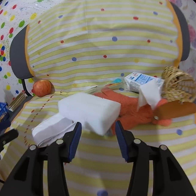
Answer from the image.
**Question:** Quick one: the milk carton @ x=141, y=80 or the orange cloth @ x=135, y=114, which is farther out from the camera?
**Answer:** milk carton

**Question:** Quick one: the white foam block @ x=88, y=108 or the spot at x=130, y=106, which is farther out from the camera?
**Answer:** spot at x=130, y=106

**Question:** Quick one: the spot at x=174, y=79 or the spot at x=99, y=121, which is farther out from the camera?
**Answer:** spot at x=174, y=79

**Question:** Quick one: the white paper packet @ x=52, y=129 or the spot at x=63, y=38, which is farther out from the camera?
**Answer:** spot at x=63, y=38

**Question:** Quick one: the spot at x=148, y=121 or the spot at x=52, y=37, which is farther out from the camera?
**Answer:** spot at x=52, y=37

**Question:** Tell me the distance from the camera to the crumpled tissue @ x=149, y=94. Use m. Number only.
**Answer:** 0.137

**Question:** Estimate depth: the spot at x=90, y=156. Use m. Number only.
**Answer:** 0.123

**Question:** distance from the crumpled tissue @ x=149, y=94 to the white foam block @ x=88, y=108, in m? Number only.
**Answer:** 0.101

